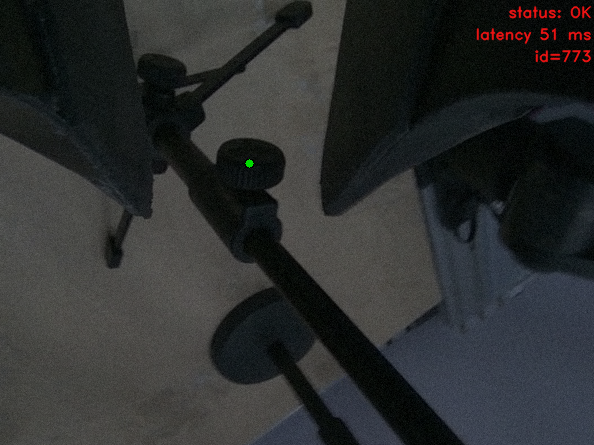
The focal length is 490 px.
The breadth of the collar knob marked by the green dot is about 0.9 inches.
